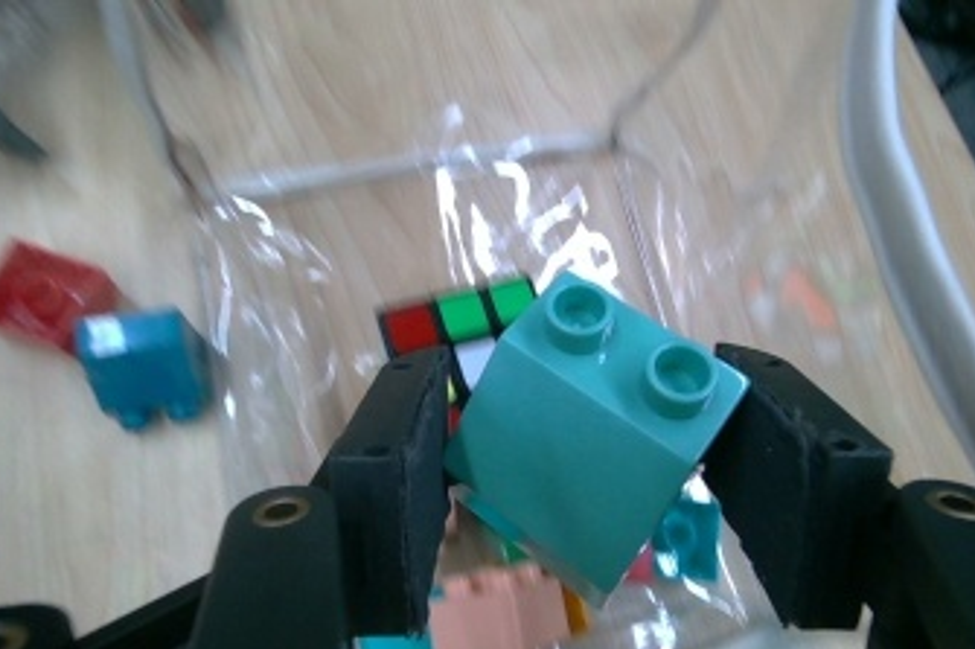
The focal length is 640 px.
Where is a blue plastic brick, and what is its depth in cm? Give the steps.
Position in the image: (603, 400)
Opposite edges: (486, 364), (676, 495)
Span in the image = √((676 - 486)² + (495 - 364)²) = 231 px
Real span ≈ 2.8 cm
Distance from the camera = focal length · real span / span in the image = 640 · 2.8 / 231 = 7.8 cm
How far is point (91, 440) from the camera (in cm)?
22.8
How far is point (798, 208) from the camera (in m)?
0.336
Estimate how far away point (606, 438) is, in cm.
7.5
